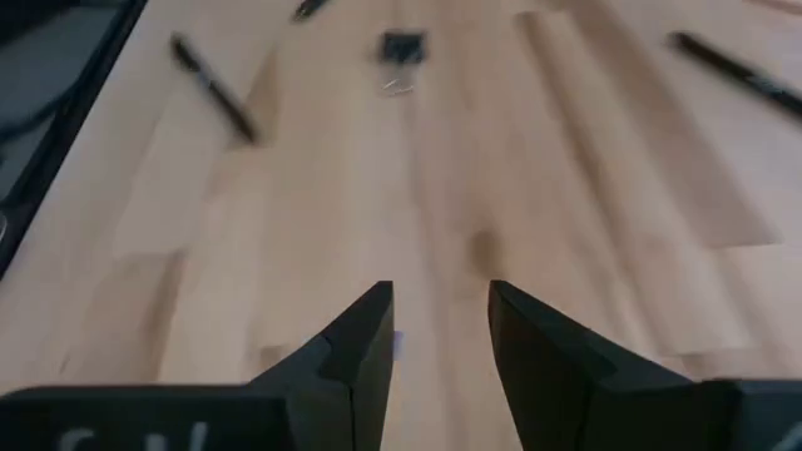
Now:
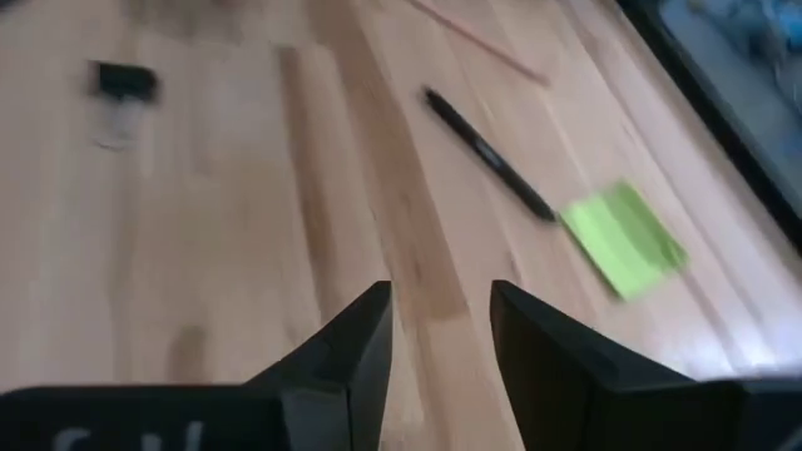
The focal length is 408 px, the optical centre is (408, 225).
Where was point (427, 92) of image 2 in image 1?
[680, 36]
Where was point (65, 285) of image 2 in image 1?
[379, 194]
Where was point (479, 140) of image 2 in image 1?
[752, 75]
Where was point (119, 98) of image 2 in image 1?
[401, 62]
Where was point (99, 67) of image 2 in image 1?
[385, 38]
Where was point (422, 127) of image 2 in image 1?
[677, 68]
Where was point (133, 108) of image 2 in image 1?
[411, 67]
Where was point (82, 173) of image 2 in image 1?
[378, 116]
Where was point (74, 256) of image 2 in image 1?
[382, 174]
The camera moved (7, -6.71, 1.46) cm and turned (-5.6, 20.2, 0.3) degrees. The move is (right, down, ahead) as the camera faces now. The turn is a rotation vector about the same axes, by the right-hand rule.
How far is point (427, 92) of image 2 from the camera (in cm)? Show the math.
Same point in image 1: (680, 36)
Lens distortion: small
With the camera's turn undone = (680, 36) rotated by (5.6, -20.2, -0.3) degrees = (512, 17)
Disparity in x = 512 − 427 = 85 px
Pixels from centre = 512 − 408 = 104 px
Depth = (focal length × move right − pixels from centre × move ahead) / disparity = (408 × 7 − 104 × 1.46) / 85 = (2856 − 151.84) / 85 = 2704.16 / 85 = 31.8 cm
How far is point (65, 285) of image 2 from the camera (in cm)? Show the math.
Same point in image 1: (379, 194)
Lens distortion: small
With the camera's turn undone = (379, 194) rotated by (5.6, -20.2, -0.3) degrees = (222, 149)
Disparity in x = 222 − 65 = 157 px
Pixels from centre = 222 − 408 = -186 px
Depth = (focal length × move right − pixels from centre × move ahead) / disparity = (408 × 7 − (-186) × 1.46) / 157 = (2856 − (-271.56)) / 157 = 3127.56 / 157 = 19.9 cm
